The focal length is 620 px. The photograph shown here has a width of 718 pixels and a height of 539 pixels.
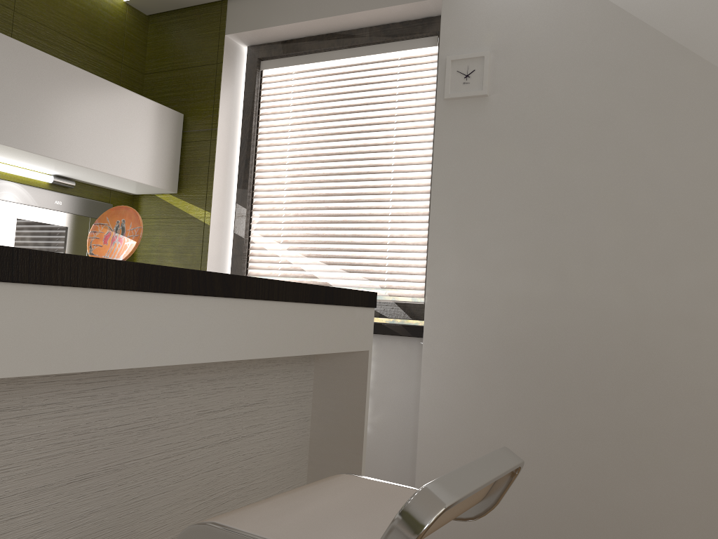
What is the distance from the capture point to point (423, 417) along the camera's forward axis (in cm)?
253

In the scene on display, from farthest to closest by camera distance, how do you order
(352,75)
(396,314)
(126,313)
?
(352,75) > (396,314) > (126,313)

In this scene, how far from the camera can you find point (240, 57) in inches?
135

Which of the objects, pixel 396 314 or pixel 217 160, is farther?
pixel 217 160

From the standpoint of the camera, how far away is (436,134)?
2609mm

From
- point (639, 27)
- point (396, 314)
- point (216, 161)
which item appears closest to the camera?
point (639, 27)

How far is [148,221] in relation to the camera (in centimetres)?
343

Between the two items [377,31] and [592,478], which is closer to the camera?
[592,478]

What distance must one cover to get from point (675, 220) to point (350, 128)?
10.9m

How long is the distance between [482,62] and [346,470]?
5.49ft

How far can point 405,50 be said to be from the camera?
302 centimetres

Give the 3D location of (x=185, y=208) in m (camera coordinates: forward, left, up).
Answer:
(3.32, 0.93, 0.33)

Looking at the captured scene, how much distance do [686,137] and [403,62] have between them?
11.7 meters

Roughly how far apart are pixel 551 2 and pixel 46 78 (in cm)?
209

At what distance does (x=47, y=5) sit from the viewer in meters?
2.98

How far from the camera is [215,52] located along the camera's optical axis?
3.32 m

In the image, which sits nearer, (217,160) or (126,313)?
(126,313)

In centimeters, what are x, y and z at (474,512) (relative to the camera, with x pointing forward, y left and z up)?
(111, -21, -44)

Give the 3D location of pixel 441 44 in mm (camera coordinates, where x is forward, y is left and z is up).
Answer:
(2634, -349, 952)

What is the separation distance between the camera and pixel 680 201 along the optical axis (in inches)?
86.0

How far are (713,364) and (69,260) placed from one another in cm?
202

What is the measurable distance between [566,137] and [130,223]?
1.61m

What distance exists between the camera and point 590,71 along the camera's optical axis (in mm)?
2357
